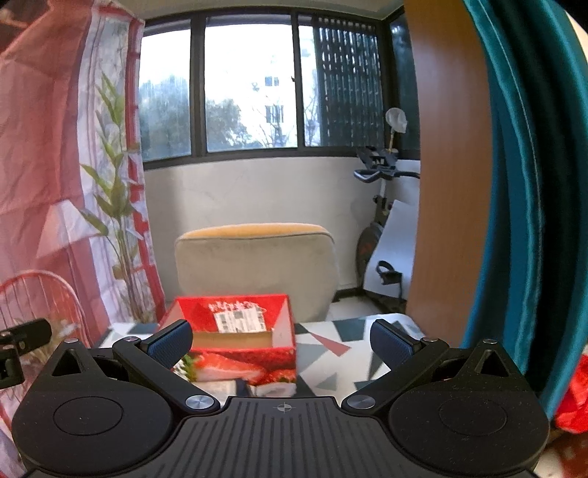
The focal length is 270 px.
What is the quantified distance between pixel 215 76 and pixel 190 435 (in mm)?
2170

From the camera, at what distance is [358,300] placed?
1.92 metres

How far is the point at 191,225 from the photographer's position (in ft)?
6.04

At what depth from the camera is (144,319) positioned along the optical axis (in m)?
1.00

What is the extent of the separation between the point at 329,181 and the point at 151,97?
4.927 ft

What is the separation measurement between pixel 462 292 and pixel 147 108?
2190 mm

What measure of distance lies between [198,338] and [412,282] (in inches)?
26.35

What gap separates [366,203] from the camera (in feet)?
6.42

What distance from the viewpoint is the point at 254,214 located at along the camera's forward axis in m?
1.88

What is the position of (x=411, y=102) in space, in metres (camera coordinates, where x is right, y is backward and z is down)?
(0.980, -1.657, -1.168)

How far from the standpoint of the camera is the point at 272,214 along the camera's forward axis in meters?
1.90

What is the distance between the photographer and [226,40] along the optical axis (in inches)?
62.16

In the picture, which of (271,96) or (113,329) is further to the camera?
(271,96)

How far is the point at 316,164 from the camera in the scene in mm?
1853

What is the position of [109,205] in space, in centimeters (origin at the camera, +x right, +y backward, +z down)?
(-57.9, -78.8, -17.6)

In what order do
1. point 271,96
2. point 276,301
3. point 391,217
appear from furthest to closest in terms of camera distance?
point 271,96 → point 391,217 → point 276,301

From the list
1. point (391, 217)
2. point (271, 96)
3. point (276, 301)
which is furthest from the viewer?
point (271, 96)

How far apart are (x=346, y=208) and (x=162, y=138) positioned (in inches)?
57.74

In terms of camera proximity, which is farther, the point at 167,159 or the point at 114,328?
the point at 167,159

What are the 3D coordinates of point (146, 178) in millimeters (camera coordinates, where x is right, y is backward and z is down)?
(-942, -1716, -554)

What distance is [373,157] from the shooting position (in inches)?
61.61

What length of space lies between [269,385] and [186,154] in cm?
179.1
